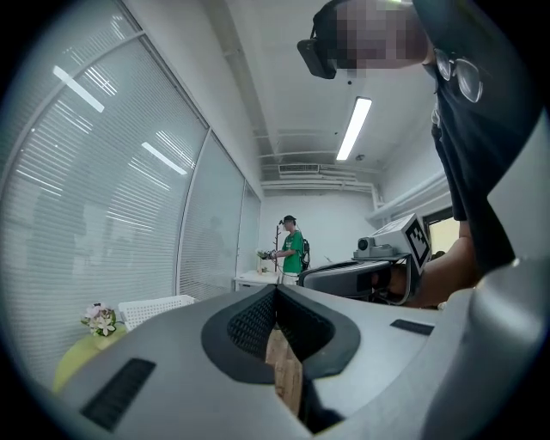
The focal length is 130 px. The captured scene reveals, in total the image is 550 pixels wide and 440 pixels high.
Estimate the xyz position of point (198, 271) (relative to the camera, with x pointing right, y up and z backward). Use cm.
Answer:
(-69.8, -46.3, -103.3)

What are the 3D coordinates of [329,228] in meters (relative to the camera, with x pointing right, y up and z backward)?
(1.292, -0.167, -2.935)

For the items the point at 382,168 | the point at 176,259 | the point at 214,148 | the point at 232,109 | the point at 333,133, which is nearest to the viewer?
the point at 176,259

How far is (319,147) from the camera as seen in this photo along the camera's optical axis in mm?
2505

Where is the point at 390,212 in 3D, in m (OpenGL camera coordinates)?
(2.385, 0.175, -2.156)

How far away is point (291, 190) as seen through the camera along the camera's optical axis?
10.793 ft

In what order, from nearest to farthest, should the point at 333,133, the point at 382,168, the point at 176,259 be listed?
1. the point at 176,259
2. the point at 333,133
3. the point at 382,168

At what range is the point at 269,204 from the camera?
127.05 inches

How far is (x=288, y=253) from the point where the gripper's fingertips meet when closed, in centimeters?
181.5

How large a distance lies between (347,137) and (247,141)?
1.640 meters

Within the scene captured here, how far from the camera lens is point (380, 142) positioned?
1953 millimetres

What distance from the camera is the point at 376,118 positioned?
150.3cm

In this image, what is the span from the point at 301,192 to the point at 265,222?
3.894ft

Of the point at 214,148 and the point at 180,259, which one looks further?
the point at 214,148

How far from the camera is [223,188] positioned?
146.5 centimetres

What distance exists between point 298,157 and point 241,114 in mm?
1623

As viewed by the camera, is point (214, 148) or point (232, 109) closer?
point (214, 148)

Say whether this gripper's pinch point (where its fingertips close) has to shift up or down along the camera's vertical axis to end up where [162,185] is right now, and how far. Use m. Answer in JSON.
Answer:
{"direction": "up", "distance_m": 0.299}

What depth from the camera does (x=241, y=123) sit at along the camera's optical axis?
176.5 centimetres

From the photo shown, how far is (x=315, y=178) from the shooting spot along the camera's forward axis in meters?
2.728

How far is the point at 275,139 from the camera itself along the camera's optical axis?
91.89 inches

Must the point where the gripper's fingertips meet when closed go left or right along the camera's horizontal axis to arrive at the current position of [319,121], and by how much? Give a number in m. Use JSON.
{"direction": "right", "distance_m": 0.773}

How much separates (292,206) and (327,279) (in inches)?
121.78

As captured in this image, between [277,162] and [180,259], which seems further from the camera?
[277,162]

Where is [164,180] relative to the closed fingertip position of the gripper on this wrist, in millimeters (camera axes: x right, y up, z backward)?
(-769, 337, -603)

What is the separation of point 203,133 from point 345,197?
3242mm

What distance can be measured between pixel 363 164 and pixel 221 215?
332.7 cm
